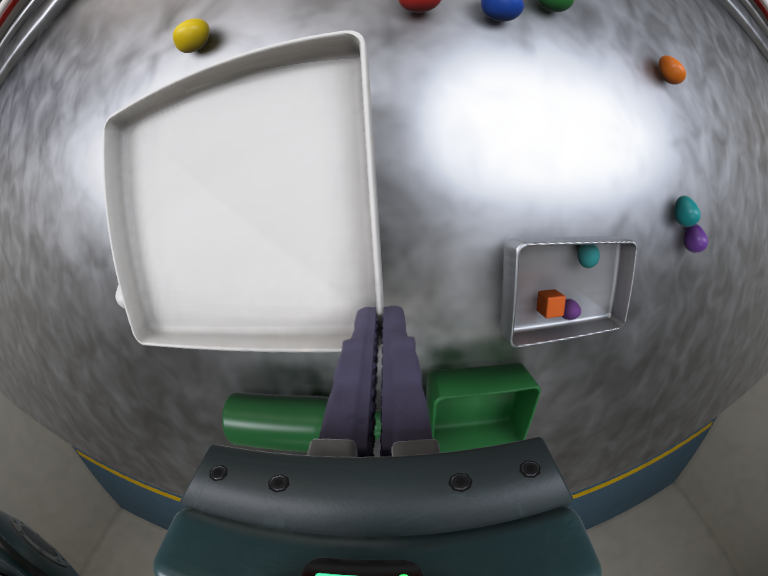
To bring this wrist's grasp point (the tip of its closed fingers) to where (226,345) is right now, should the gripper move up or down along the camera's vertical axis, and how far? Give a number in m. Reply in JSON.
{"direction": "down", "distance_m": 0.019}

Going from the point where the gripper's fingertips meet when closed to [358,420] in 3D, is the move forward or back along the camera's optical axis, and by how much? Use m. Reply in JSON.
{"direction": "back", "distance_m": 0.086}

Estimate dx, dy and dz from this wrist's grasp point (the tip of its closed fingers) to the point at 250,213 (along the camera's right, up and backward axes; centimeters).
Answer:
(-8.0, 6.4, 0.4)

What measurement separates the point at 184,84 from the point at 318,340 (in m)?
0.190

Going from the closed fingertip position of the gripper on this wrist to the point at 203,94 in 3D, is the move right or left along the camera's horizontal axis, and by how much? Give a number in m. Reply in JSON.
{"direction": "left", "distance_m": 0.118}

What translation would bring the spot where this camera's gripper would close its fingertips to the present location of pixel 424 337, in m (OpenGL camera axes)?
(0.038, -0.026, -0.088)

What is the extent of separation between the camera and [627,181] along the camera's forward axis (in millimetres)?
208

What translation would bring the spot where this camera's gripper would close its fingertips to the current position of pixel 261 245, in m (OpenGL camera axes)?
(-0.074, 0.044, -0.002)

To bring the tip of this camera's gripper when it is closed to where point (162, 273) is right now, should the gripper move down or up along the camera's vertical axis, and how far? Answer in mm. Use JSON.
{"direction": "up", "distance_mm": 29}

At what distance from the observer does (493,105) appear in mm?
194

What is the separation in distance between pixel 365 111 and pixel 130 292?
0.214m

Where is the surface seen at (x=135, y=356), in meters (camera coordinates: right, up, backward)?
(-0.311, -0.086, -0.267)

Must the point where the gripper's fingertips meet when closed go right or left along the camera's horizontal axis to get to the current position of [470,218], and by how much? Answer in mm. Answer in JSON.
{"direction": "right", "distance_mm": 71}

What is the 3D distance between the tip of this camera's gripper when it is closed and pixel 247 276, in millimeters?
91

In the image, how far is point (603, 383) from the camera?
0.918ft

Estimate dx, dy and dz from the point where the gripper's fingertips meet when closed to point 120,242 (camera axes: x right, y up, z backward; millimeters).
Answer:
(-199, 53, 10)

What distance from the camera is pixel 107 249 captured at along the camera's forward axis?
8.88 inches

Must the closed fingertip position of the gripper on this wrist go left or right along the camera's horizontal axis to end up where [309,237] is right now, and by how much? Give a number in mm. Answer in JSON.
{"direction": "left", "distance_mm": 42}

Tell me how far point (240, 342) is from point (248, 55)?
177 millimetres

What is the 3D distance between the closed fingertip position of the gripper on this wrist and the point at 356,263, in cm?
3.6
